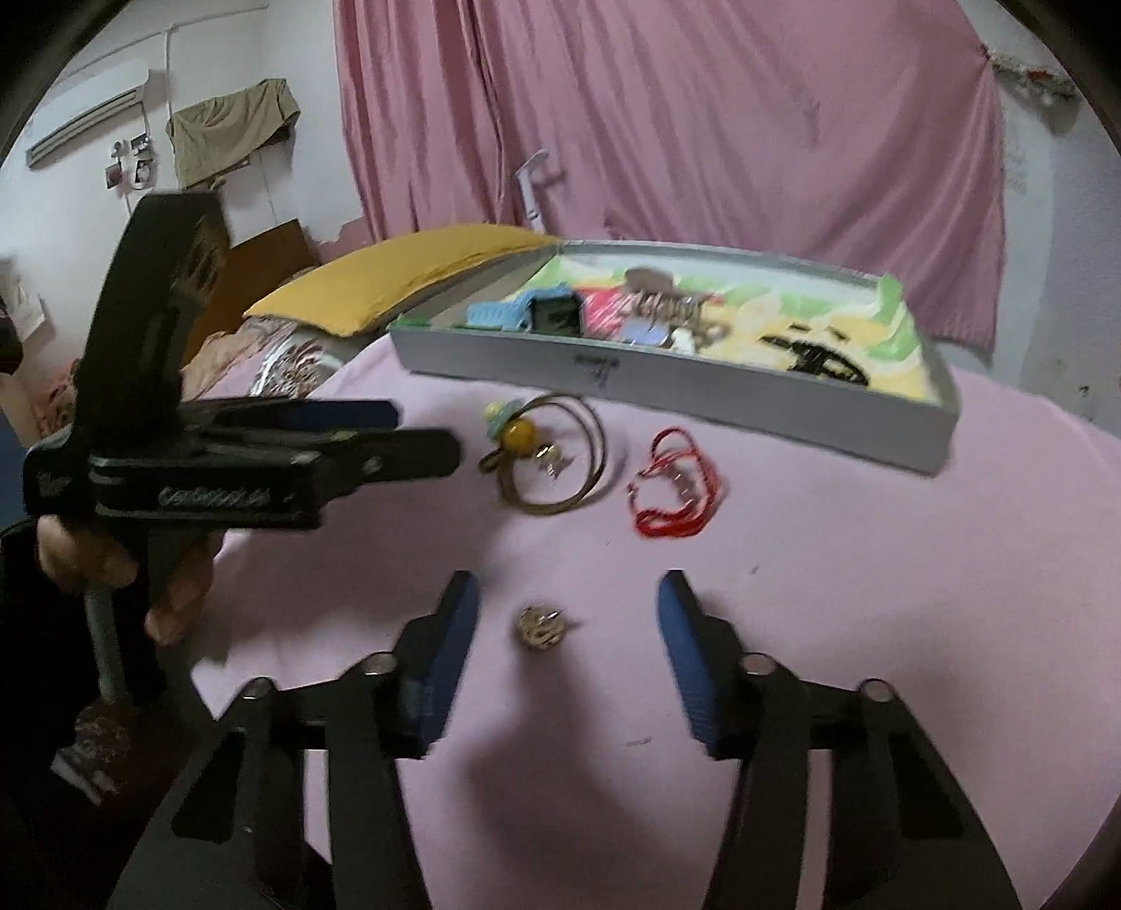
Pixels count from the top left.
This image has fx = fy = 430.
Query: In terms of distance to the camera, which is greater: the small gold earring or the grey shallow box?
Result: Of the small gold earring and the grey shallow box, the one with the larger depth is the grey shallow box.
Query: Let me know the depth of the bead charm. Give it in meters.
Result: The bead charm sits 0.192 metres from the camera.
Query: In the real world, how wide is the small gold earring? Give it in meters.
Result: Measured across, the small gold earring comes to 0.017 metres.
